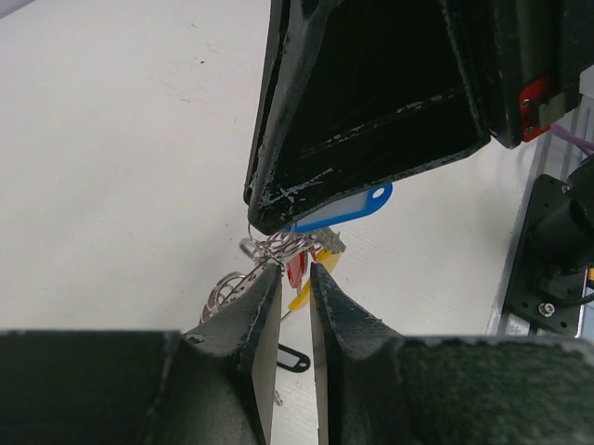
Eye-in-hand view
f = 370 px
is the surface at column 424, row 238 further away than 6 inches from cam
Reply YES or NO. YES
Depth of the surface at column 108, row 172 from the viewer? ~15.1 inches
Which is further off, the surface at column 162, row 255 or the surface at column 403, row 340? the surface at column 162, row 255
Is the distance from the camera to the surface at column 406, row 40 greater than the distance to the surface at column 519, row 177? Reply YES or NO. NO
